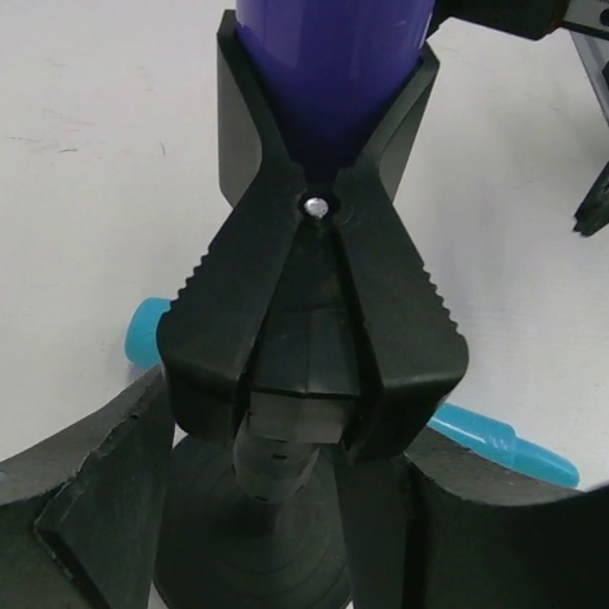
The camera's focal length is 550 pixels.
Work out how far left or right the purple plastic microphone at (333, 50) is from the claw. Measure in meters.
The lateral move that lines the hand up with the purple plastic microphone at (333, 50) is 0.013 m to the right.
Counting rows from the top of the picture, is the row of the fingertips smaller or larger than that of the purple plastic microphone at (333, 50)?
The row number is larger for the fingertips.
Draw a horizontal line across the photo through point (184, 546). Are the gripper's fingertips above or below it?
In the photo, the gripper's fingertips are above point (184, 546).
